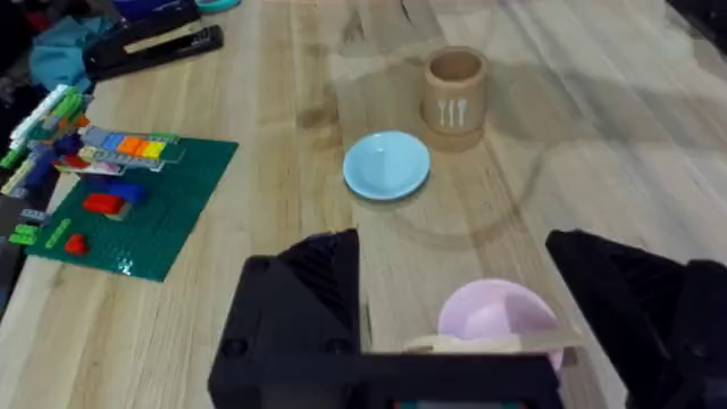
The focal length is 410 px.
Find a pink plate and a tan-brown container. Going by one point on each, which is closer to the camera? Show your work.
Pink plate: at (493, 308), depth: about 29.0 cm
Tan-brown container: at (456, 68), depth: about 38.8 cm
Comparison: 29.0 < 38.8
Closer to the camera: pink plate
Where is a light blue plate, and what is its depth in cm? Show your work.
Position in the image: (387, 158)
Edge pixels: (343, 165), (429, 165)
Size in the image = 429 - 343 = 86 px
True size: about 7.9 cm
Distance = focal length * true size / size in the image = 410 * 7.9 / 86 = 37.7 cm
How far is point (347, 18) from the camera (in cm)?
54.6
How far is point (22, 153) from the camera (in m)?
0.341
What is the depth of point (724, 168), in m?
0.331
